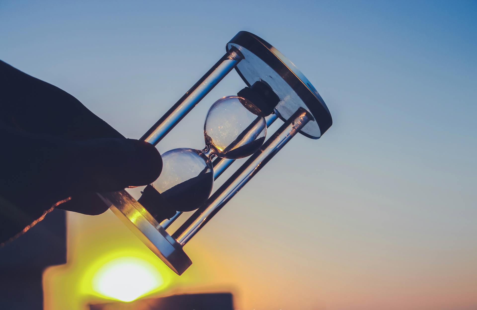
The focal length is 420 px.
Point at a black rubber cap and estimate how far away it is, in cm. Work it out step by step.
Position in the image: (261, 97)
Endpoints: (245, 87), (274, 107)
Size in pixels = √((274 - 245)² + (107 - 87)²) = 35 px
Physical size ≈ 1.9 cm
Distance from the camera = focal length × physical size / size in pixels = 420 × 1.9 / 35 = 22.8 cm
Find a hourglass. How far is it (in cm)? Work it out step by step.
Position in the image: (221, 146)
Endpoints: (141, 239), (292, 64)
Size in pixels = √((292 - 141)² + (239 - 64)²) = 231 px
Physical size ≈ 12.6 cm
Distance from the camera = focal length × physical size / size in pixels = 420 × 12.6 / 231 = 22.9 cm
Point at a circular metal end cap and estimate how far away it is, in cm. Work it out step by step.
Position in the image: (281, 80)
Endpoints: (235, 35), (328, 128)
Size in pixels = √((328 - 235)² + (128 - 35)²) = 132 px
Physical size ≈ 6.9 cm
Distance from the camera = focal length × physical size / size in pixels = 420 × 6.9 / 132 = 22.0 cm
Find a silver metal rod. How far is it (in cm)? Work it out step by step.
Position in the image: (242, 176)
Endpoints: (177, 240), (307, 111)
Size in pixels = √((307 - 177)² + (240 - 111)²) = 183 px
Physical size ≈ 10.6 cm
Distance from the camera = focal length × physical size / size in pixels = 420 × 10.6 / 183 = 24.3 cm
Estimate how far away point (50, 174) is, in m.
0.156
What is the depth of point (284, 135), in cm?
24.8
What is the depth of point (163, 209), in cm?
20.3
